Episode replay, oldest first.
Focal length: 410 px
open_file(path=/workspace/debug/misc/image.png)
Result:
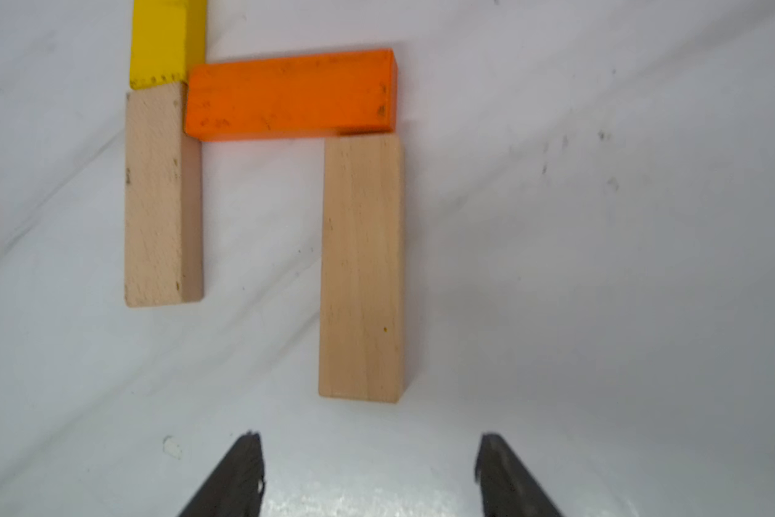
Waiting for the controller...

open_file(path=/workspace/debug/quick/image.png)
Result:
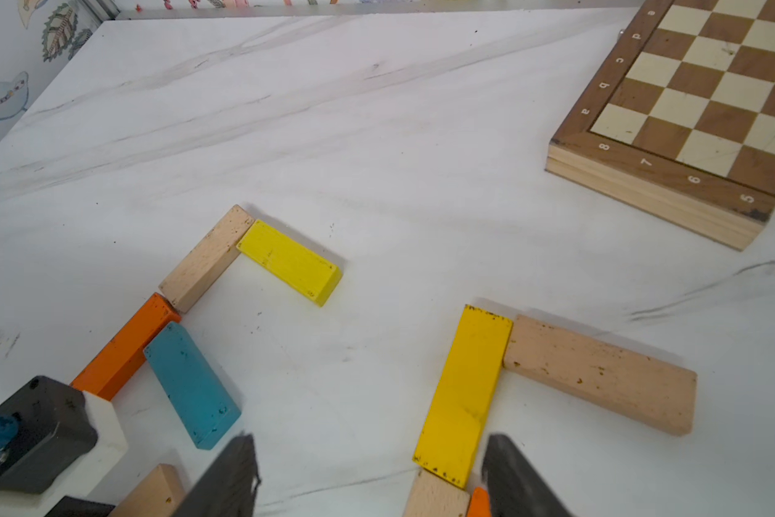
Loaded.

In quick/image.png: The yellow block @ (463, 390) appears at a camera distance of 23.7 cm.
